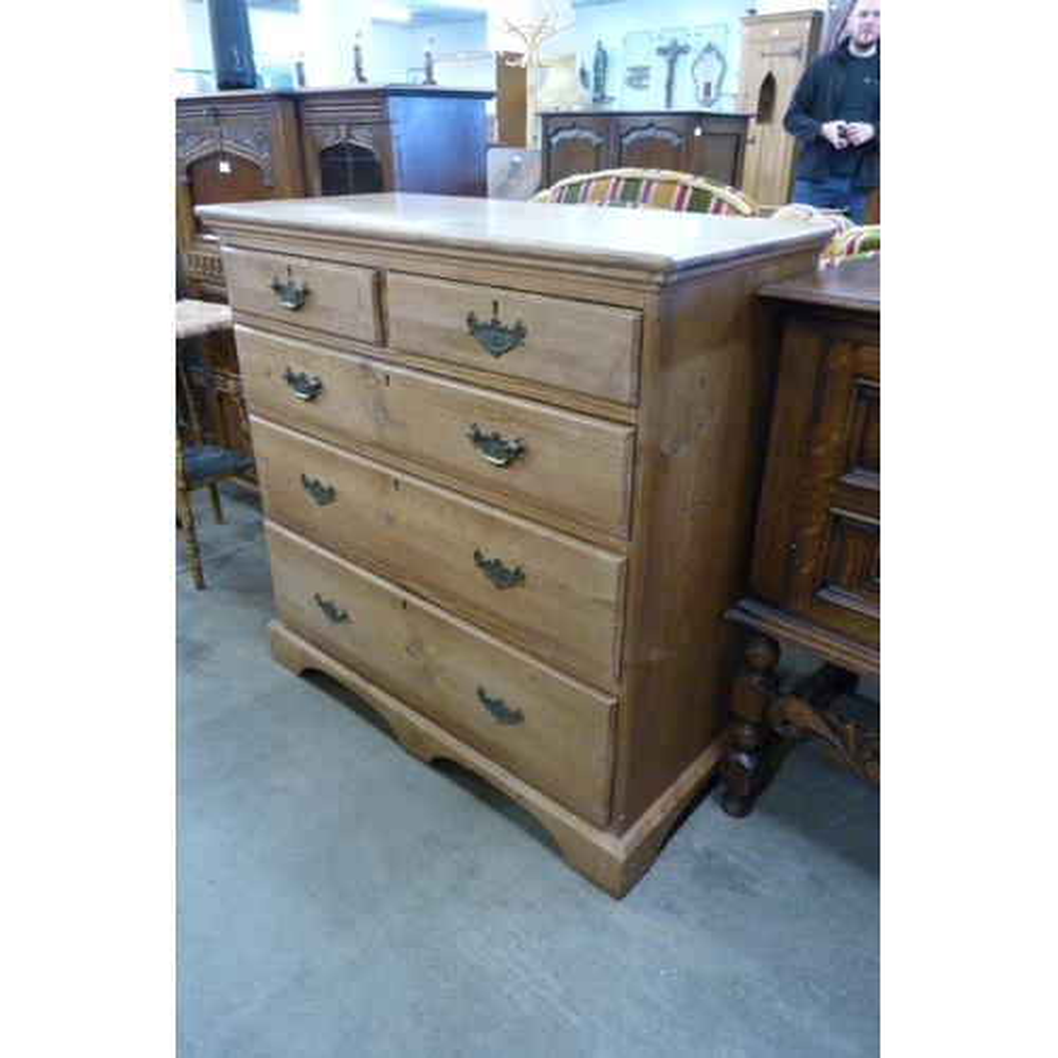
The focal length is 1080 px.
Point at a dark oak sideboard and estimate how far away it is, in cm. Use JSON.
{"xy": [815, 536], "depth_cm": 179.6}
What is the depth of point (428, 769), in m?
2.28
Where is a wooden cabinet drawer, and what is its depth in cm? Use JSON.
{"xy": [449, 428], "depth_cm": 185.5}
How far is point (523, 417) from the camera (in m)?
1.72
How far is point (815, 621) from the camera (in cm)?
184.1
